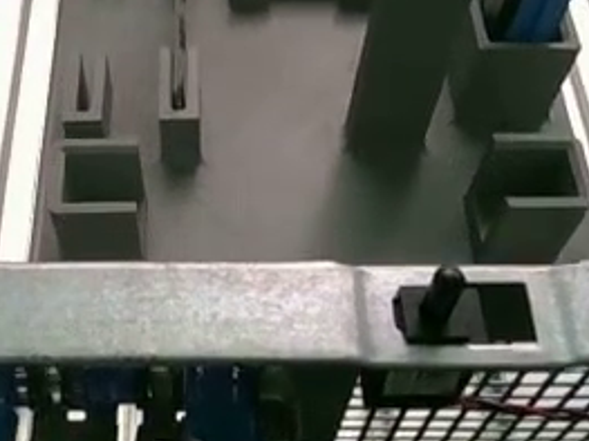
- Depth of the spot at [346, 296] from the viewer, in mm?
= 129
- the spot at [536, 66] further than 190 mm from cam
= yep
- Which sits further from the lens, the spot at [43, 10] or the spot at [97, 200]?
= spot at [43, 10]
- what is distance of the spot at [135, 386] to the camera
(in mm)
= 156
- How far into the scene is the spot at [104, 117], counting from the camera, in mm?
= 330
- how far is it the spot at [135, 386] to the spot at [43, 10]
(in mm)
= 281
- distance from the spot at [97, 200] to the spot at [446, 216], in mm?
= 131
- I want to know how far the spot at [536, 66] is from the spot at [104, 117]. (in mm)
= 163
